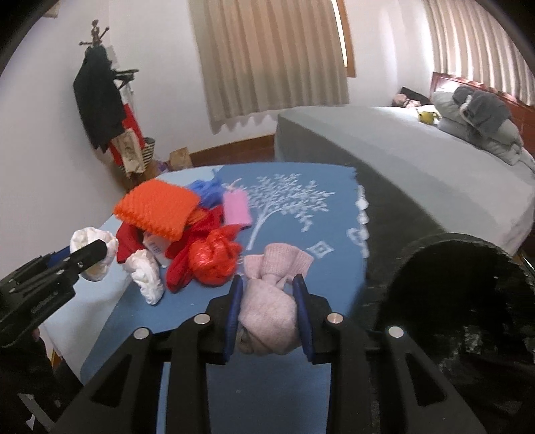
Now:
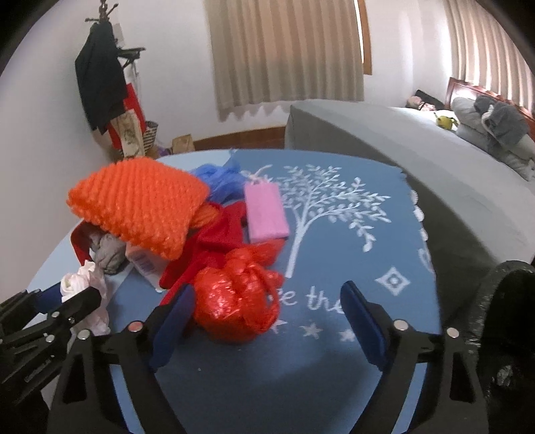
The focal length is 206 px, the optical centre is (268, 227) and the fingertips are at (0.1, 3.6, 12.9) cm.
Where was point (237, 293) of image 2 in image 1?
[212, 252]
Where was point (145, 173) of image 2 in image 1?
[157, 191]
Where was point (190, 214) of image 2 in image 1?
[186, 215]
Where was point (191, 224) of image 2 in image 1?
[188, 221]
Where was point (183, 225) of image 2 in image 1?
[182, 222]
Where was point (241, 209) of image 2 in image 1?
[220, 210]
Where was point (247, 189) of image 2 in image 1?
[225, 196]
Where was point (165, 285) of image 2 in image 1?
[170, 256]
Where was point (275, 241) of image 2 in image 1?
[234, 225]
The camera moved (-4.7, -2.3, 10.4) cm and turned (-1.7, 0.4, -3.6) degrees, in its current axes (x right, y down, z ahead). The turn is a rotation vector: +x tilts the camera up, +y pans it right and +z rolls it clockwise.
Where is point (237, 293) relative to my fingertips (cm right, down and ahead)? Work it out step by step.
Match in image 1: (212, 252)
Lens distortion: small
Corrected for the turn = (212, 252) rotated by (1.7, -0.4, 3.6) degrees = (209, 242)
Parallax in y = 242 − 293 = -51 px
Pixels from centre = 242 − 227 = 15 px
Depth = (focal length × move down − pixels from centre × move ahead) / parallax = (206 × (-2.3) − 15 × 10.4) / (-51) = (-473.8 − 156) / (-51) = -629.8 / (-51) = 12.3 cm
Right of the camera = (x − centre x) × depth / focal length = (237 − 268) × 12.3 / 206 = -1.9 cm
Down from the camera = (y − centre y) × depth / focal length = (293 − 227) × 12.3 / 206 = 3.9 cm
Offset = (right, down, depth) − fingertips = (-1.9, 3.9, 12.3) − (0.1, 3.6, 12.9) = (-2.0, 0.3, -0.6) cm
Between the fingers? maybe
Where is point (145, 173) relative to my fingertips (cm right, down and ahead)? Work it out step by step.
Match in image 1: (157, 191)
Lens distortion: significant, but it mostly cancels in the depth
Corrected for the turn = (157, 191) rotated by (1.7, -0.4, 3.6) degrees = (157, 177)
Parallax in x = 157 − 145 = 12 px
Pixels from centre = 157 − 268 = -111 px
Depth = (focal length × move right − pixels from centre × move ahead) / parallax = (206 × (-4.7) − (-111) × 10.4) / 12 = (-968.2 − (-1154.4)) / 12 = 186.2 / 12 = 15.5 cm
Right of the camera ≈ -10.9 cm
Down from the camera ≈ -4.8 cm
Offset = (right, down, depth) − fingertips = (-10.9, -4.8, 15.5) − (0.1, 3.6, 12.9) = (-11.0, -8.4, 2.6) cm
Between the fingers? no
